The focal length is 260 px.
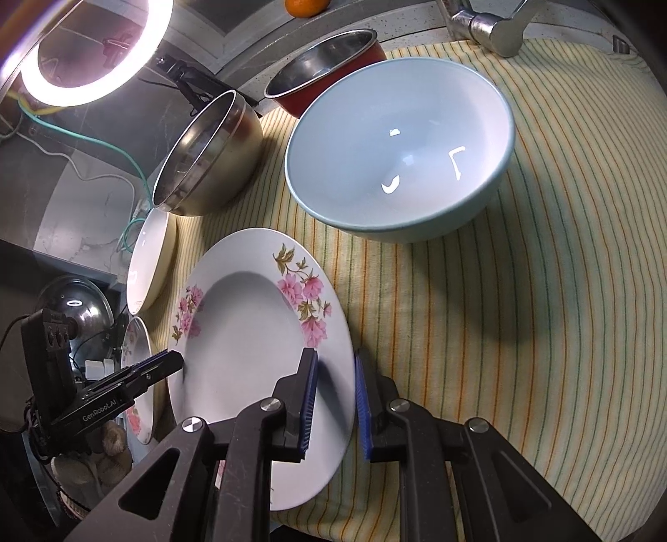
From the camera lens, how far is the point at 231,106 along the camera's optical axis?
0.16 meters

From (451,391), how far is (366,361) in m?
0.05

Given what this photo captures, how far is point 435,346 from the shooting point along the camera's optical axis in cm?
12.1

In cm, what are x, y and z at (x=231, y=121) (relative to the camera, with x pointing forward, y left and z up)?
(16.4, 8.4, 13.7)

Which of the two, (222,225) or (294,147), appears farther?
(222,225)

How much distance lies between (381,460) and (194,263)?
0.27 meters

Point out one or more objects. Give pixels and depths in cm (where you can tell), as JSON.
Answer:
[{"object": "ring light", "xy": [96, 46]}, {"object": "pale blue-green bowl", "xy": [400, 154], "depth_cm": 13.9}]

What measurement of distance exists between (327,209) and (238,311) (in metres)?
0.12

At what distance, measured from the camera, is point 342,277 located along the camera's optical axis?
0.15 meters

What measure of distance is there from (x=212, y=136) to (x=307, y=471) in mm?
233

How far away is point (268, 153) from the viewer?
0.23 m

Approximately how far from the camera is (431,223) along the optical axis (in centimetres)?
7.9

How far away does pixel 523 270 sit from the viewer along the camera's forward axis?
104 mm

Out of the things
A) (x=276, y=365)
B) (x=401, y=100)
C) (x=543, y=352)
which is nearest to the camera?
(x=543, y=352)

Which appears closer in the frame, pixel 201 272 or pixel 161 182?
pixel 201 272

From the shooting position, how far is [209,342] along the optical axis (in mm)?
198

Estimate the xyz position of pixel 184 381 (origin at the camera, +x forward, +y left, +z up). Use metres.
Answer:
(0.196, 0.138, -0.084)

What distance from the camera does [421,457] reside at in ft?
0.18
